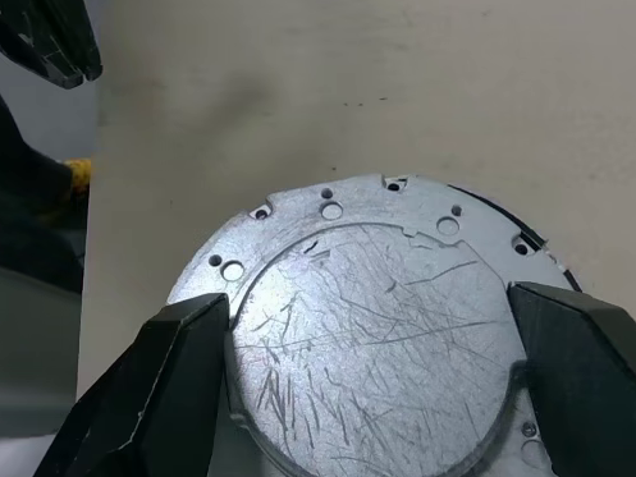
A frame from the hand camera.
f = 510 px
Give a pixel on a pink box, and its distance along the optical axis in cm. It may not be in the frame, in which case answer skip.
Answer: skip
